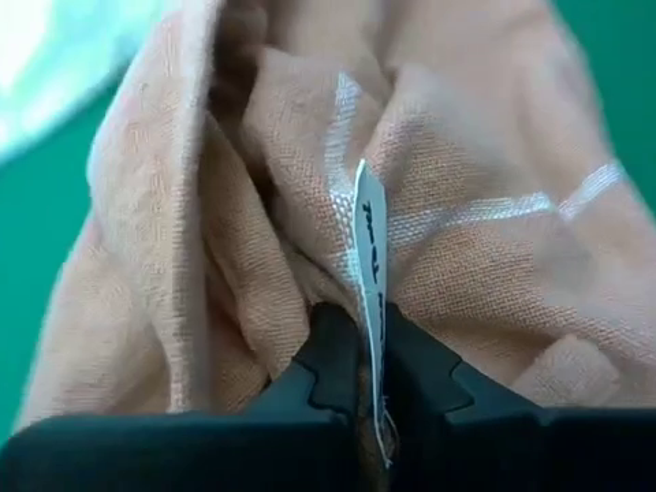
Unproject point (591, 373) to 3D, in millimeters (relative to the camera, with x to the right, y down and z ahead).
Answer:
(63, 31, 107)

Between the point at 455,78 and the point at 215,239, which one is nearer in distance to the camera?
the point at 215,239

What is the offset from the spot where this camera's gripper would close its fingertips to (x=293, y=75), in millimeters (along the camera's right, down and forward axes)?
(-17, -64, 4)

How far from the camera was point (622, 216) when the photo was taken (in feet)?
0.445

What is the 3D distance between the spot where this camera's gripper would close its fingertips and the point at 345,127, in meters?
0.050

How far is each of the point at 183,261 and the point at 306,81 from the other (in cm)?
5.6

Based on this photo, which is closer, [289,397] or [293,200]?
[289,397]

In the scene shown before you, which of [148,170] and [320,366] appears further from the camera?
[148,170]

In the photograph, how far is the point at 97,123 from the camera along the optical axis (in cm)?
17.3

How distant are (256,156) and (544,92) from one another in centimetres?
10.9

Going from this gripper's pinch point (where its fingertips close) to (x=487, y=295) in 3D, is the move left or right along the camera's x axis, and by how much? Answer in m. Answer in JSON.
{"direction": "right", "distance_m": 0.030}

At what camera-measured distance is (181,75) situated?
10.5cm

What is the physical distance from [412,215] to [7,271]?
140 millimetres

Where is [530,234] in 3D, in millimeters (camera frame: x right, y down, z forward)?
(51, -3, 112)

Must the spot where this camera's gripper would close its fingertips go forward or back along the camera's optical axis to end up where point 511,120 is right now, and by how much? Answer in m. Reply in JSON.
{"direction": "forward", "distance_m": 0.046}

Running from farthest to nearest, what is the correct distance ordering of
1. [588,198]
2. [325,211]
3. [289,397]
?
[588,198] > [325,211] > [289,397]

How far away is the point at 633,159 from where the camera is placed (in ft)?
0.592

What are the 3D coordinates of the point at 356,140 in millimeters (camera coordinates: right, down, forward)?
(7, -26, 109)

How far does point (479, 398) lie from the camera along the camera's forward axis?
62 millimetres

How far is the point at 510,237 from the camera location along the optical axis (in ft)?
0.360

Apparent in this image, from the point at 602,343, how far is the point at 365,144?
76 mm

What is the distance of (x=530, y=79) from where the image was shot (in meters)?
0.160

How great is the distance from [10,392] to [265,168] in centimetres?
11.1

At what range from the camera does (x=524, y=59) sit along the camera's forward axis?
16.5 cm

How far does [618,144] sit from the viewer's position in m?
0.183

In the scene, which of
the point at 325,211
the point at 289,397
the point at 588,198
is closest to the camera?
the point at 289,397

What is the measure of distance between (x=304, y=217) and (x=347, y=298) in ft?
0.068
